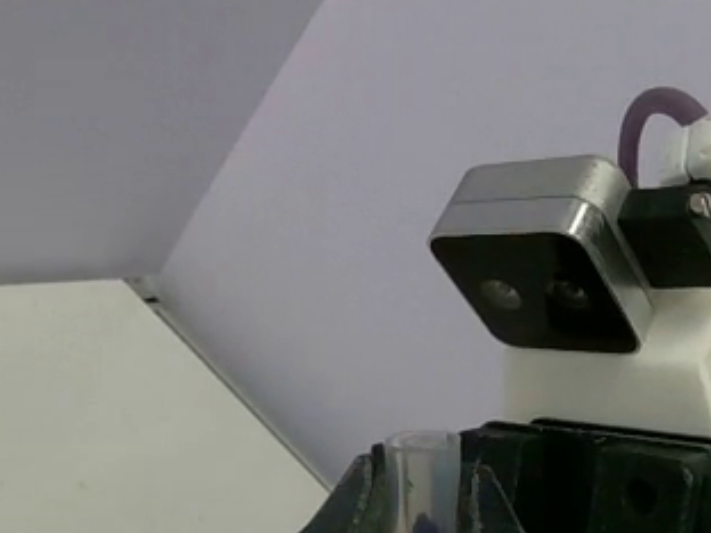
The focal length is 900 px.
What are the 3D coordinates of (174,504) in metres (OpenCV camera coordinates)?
(-0.132, 0.175, 0.659)

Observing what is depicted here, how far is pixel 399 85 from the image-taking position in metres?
0.801

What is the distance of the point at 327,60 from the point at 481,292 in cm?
66.3

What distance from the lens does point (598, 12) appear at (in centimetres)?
71.3

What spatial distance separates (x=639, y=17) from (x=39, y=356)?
0.533 meters

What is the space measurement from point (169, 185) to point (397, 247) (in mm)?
219

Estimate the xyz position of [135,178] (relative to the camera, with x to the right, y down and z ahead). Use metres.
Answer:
(-0.187, -0.073, 0.816)

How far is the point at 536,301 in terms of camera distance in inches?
7.67

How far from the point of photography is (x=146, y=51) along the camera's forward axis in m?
0.725

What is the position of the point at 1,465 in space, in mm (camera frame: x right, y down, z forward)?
(-230, 132, 602)

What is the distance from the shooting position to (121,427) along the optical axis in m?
0.701

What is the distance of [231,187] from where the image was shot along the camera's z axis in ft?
2.929

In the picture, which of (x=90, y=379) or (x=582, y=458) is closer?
(x=582, y=458)

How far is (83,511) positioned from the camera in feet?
1.984

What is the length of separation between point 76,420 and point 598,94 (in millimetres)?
473

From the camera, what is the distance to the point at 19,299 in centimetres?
76.3

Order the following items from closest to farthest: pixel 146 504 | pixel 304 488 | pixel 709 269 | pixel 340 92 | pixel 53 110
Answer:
pixel 709 269, pixel 146 504, pixel 53 110, pixel 304 488, pixel 340 92

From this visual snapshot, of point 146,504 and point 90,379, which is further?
point 90,379

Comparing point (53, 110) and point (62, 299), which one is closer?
point (53, 110)

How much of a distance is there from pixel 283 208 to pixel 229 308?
117mm

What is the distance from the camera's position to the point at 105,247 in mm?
850

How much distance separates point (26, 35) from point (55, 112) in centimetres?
7.4

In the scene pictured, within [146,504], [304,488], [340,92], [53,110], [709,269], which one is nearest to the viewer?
[709,269]
